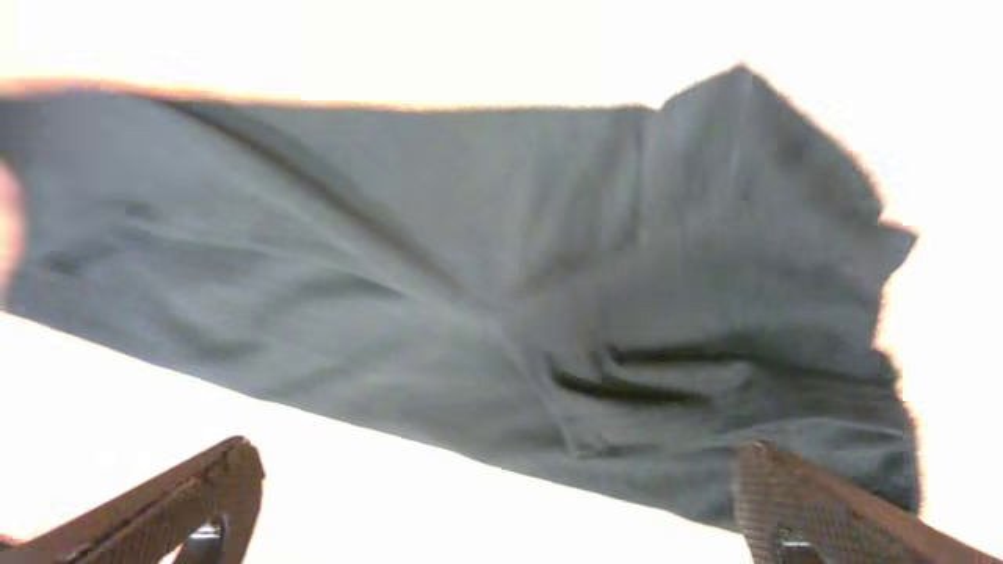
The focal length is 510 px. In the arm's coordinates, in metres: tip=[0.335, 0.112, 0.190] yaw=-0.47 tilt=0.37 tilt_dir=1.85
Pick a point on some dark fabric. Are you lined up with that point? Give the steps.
Dark fabric: pixel (558, 290)
Spot straight below the gripper: (590, 288)
Offset right in the image ≈ -0.019 m
Offset up in the image ≈ -0.003 m
Image right, in the arm's axes = (cos(yaw), sin(yaw)) = (cos(-0.47), sin(-0.47)) = (0.892, -0.453)
Image up, in the arm's axes = (-sin(yaw), cos(yaw)) = (0.453, 0.892)
Move = offset right · image right + offset up · image up = -0.019 · (0.892, -0.453) + (-0.003) · (0.453, 0.892) = (-0.018, 0.006) m
New position = tip + move = (0.335, 0.112) + (-0.018, 0.006) = (0.317, 0.118) m
Length of the move = √((-0.018)² + 0.006²) = 0.019 m
Lined up (within 0.02 m)? 0.019 < 0.02, so yes
